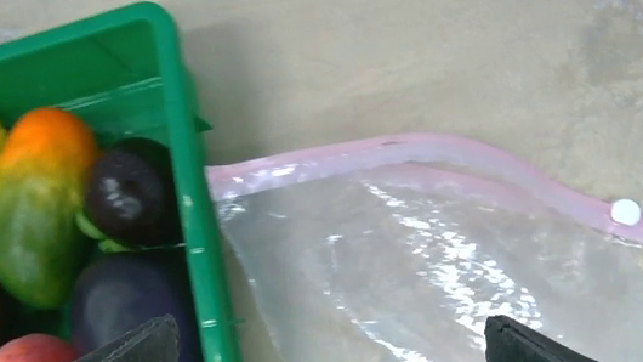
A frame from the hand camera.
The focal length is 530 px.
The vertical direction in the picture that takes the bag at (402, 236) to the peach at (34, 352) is down.
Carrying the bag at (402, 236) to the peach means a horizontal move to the left in the frame.
